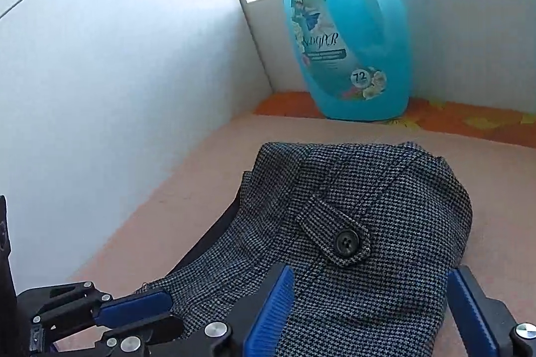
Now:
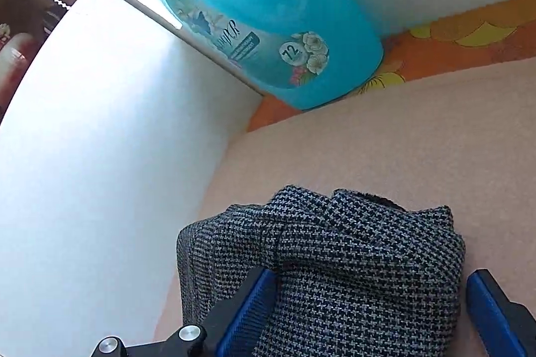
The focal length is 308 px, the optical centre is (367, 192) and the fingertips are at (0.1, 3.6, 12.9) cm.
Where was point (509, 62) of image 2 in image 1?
[496, 142]
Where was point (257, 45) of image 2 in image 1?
[340, 59]
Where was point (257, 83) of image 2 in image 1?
[305, 80]
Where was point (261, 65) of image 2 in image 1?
[328, 72]
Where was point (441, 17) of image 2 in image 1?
[451, 101]
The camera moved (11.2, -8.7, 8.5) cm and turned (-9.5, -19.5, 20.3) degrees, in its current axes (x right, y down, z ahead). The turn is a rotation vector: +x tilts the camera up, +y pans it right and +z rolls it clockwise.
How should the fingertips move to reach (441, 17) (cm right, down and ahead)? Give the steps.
Match in image 1: (451, 101)
Lens distortion: noticeable, but triangulation still works here
With the camera's turn undone = (451, 101) rotated by (9.5, 19.5, -20.3) degrees = (531, -29)
Disparity in x = 531 - 441 = 90 px
Pixels from centre = 531 - 367 = 164 px
Depth = (focal length * move right - pixels from centre * move ahead) / disparity = (308 * 11.2 - 164 * 8.5) / 90 = (3449.6 - 1394) / 90 = 2055.6 / 90 = 22.8 cm
Right of the camera ~ 6.4 cm
Down from the camera ~ -15.0 cm
From the fingertips = (right, down, depth) - fingertips = (6.4, -15.0, 22.8) - (0.1, 3.6, 12.9) = (6.3, -18.6, 9.9) cm
Would the fingertips close on that exact spot? no
